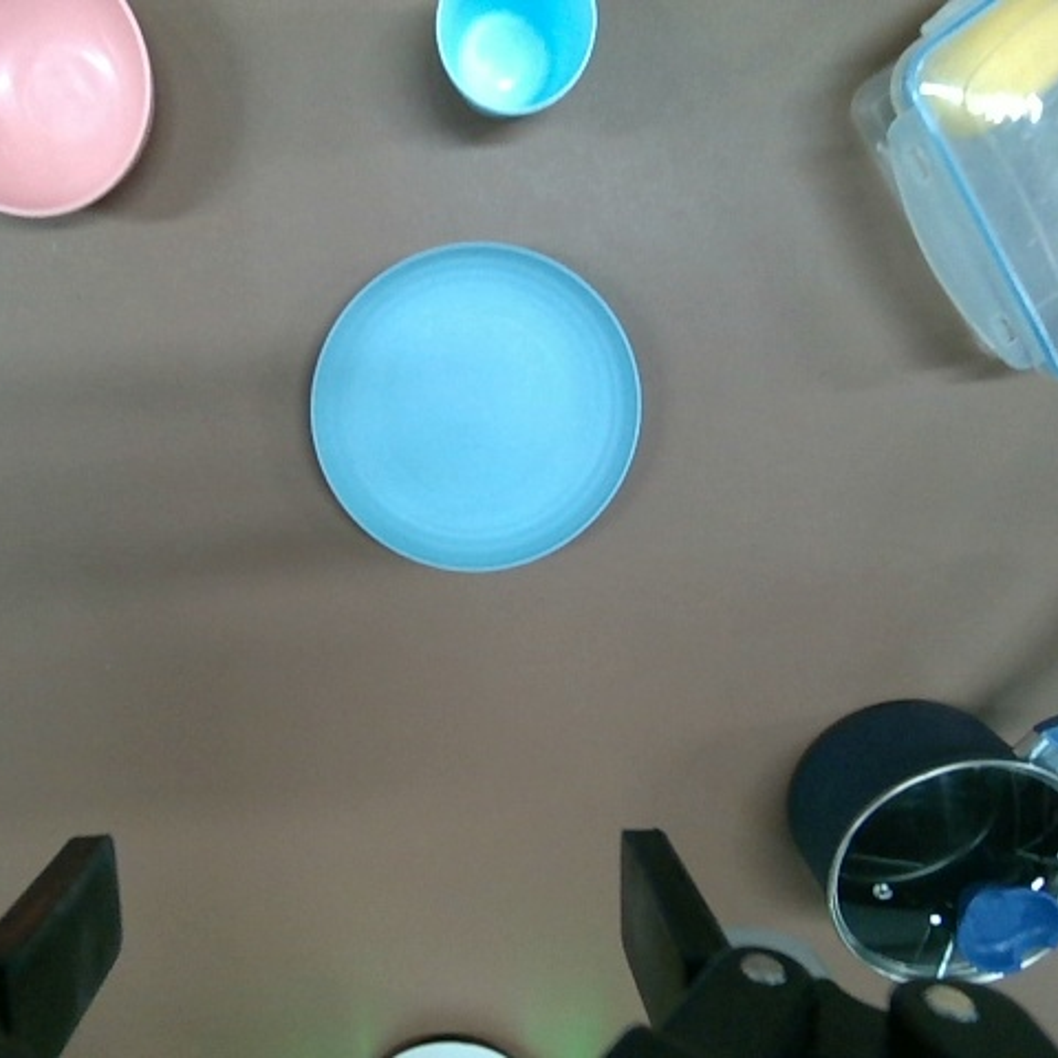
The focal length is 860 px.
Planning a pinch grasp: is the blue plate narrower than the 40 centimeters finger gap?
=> yes
